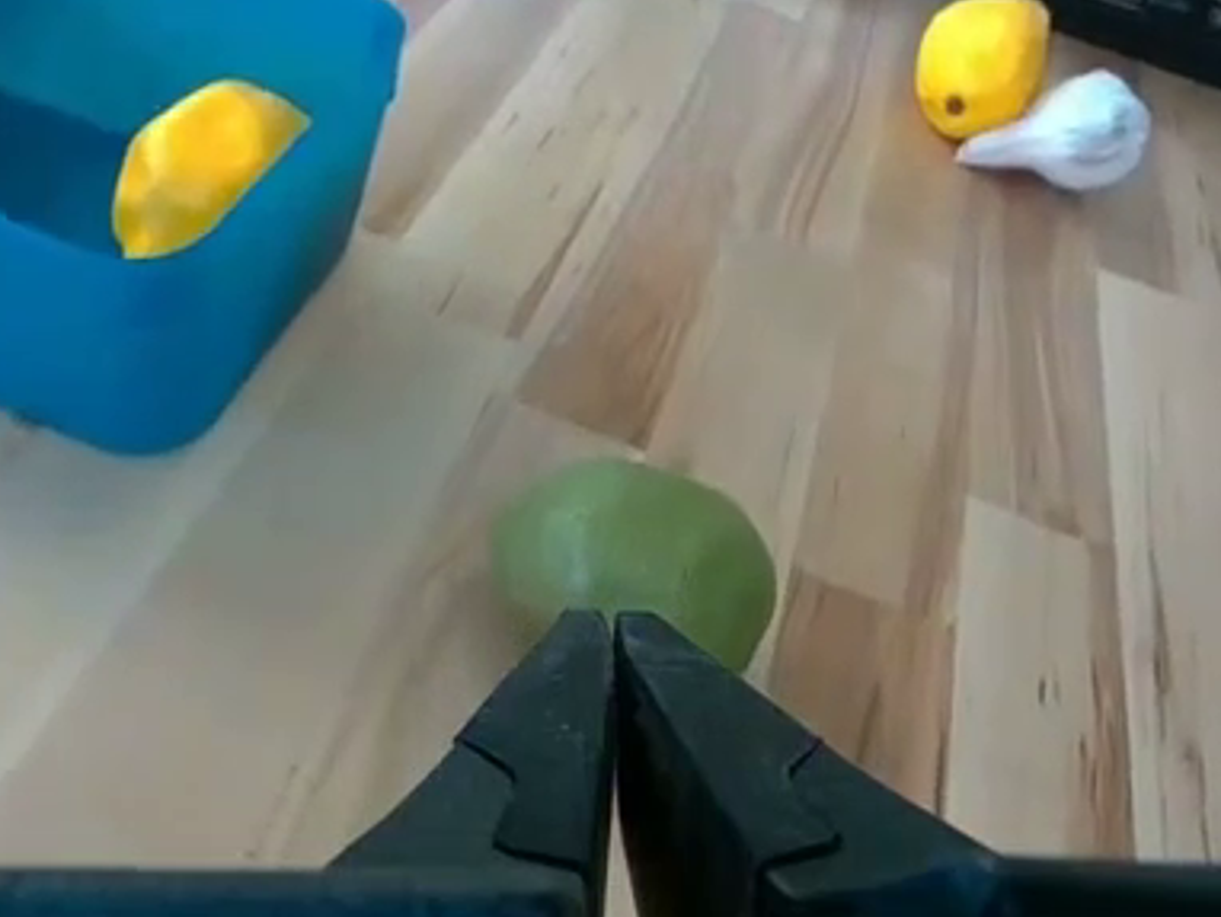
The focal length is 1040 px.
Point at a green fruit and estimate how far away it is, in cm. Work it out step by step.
Location: (634, 554)
Endpoints: (497, 527), (776, 584)
Apparent size = sqrt((776 - 497)**2 + (584 - 527)**2) = 285 px
Physical size ~ 5.9 cm
Distance from the camera = focal length * physical size / apparent size = 1040 * 5.9 / 285 = 21.5 cm
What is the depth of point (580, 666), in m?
0.089
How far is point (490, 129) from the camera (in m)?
0.357
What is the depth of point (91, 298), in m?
0.196
